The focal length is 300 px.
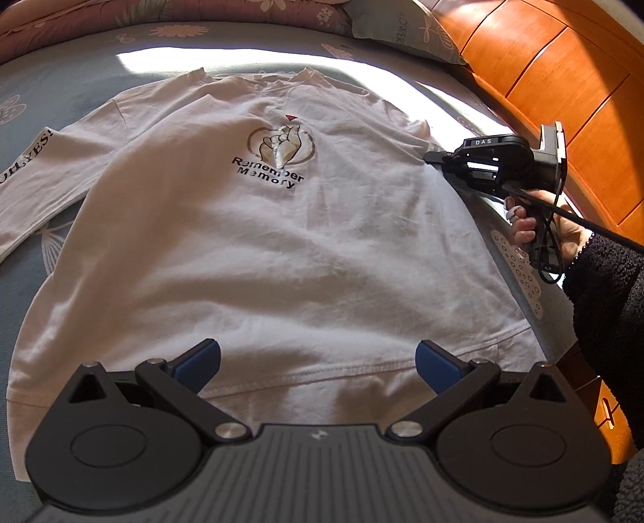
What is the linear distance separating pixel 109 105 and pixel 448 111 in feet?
2.148

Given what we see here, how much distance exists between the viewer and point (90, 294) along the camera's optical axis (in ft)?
0.505

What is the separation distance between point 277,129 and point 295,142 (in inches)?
1.28

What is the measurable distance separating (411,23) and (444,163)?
0.702 meters

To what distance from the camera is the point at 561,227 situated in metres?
0.255

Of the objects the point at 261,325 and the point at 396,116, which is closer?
the point at 261,325

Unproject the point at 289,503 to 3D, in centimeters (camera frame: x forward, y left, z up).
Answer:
(4.1, 0.5, -4.0)

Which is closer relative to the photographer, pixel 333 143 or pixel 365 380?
pixel 365 380

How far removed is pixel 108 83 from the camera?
30.4cm

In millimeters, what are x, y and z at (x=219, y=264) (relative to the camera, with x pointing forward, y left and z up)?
(214, 74, 6)

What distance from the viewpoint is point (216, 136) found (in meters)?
0.264

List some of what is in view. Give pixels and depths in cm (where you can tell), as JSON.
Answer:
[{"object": "blue flowered bed sheet", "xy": [52, 93]}, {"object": "white long-sleeved shirt", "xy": [273, 241], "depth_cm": 23.8}, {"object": "grey pillow", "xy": [402, 28], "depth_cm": 66.0}, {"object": "pink flowered quilt", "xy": [160, 12]}, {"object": "orange wooden headboard", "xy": [564, 100]}]

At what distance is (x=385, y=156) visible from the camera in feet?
1.175

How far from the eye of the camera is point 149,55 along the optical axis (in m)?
0.378

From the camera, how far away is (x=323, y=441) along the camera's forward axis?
0.058m

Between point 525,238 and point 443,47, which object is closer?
point 525,238

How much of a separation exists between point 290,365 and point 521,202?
0.995 ft

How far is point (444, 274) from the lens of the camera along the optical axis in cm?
27.7
